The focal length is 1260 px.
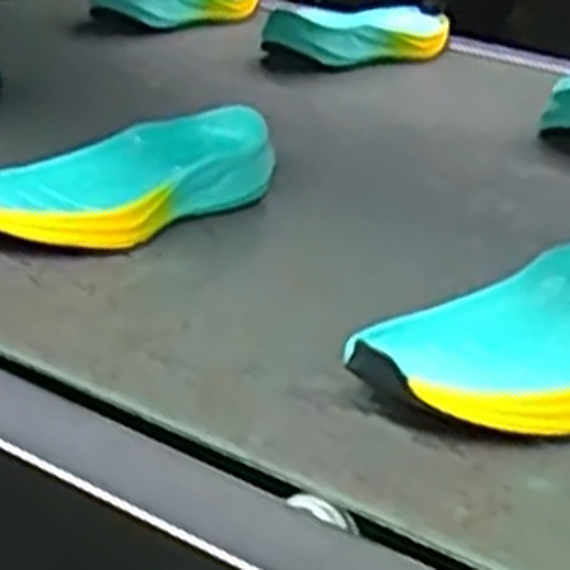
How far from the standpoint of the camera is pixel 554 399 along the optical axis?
1.626 feet

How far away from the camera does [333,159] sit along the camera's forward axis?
2.726 ft

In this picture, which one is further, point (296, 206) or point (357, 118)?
point (357, 118)

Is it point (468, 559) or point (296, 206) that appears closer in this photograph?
point (468, 559)

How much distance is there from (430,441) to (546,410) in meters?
0.046

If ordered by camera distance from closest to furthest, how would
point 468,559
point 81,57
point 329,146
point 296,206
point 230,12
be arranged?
point 468,559 → point 296,206 → point 329,146 → point 81,57 → point 230,12

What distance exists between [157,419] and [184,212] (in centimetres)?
22.3

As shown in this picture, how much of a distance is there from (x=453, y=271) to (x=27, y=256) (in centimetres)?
22.0

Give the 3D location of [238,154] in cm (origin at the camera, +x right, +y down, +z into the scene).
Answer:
(-2.6, -7.3, 70.1)

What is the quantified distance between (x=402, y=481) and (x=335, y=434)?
0.120 feet

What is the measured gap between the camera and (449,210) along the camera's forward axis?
2.459 ft

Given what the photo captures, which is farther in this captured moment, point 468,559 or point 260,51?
point 260,51

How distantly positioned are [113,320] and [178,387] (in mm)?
70

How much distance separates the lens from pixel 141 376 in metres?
0.506

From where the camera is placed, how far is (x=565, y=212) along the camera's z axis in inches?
30.11

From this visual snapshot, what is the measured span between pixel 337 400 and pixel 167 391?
0.230ft

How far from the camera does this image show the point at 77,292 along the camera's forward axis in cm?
58.3

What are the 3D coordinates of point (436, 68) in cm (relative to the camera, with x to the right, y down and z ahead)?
(12.7, -18.4, 108.3)

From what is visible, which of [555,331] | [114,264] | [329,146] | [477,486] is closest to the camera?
[477,486]

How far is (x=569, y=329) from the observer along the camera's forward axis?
1.844ft

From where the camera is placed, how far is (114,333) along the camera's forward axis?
1.780 feet

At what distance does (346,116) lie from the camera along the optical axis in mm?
941

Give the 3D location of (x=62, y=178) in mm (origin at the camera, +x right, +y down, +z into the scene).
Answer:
(-122, -59, 682)
